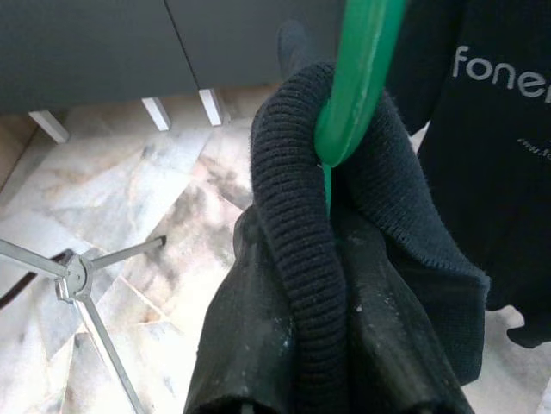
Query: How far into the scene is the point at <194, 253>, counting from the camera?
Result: ~89.9 centimeters.
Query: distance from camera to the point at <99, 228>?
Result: ~99.0 centimeters.
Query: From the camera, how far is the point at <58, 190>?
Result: ~110.3 centimeters.
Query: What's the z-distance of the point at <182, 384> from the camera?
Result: ~73.0 centimeters.
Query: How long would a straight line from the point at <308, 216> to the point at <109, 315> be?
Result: ~91.7 centimeters.
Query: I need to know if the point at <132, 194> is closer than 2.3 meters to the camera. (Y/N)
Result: Y.
